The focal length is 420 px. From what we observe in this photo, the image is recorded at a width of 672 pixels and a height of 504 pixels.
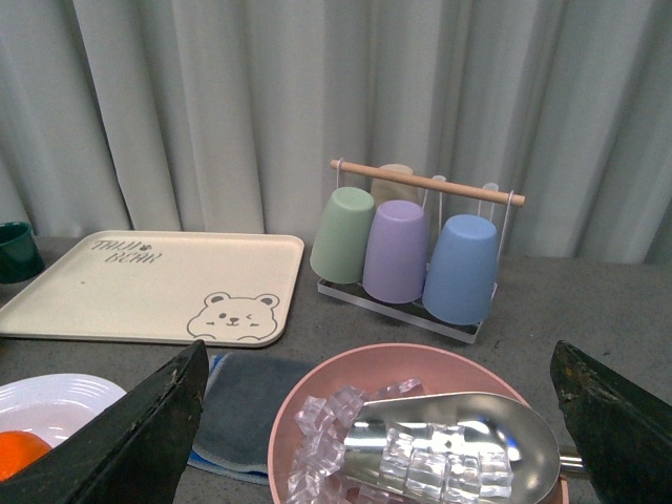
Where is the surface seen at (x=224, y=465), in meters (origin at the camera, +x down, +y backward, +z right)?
(0.187, -0.372, -0.101)

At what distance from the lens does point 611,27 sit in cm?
54.0

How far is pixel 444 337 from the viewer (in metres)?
0.53

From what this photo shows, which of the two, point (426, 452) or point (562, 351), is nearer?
point (562, 351)

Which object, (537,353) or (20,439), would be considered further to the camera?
(537,353)

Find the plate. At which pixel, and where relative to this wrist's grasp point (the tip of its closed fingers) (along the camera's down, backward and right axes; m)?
[47,400], offset (0.120, -0.312, -0.295)

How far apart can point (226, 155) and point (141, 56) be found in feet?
0.58

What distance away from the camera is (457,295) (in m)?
0.45

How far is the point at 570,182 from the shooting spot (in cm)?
65.6

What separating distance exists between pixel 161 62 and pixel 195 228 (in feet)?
0.90

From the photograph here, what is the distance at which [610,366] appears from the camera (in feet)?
1.60

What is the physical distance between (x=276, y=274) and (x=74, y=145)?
37.9cm

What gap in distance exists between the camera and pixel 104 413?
0.242ft

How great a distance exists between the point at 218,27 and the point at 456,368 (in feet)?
1.66

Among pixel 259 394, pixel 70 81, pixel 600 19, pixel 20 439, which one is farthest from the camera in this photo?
pixel 70 81

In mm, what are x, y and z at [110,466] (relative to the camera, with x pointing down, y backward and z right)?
(33, -64, -35)

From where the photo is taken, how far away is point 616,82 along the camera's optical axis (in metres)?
0.56

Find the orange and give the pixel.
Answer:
[16, 452]

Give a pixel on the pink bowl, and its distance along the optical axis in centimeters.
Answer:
[347,384], 36.1 centimeters

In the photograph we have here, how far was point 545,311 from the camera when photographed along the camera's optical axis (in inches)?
22.66
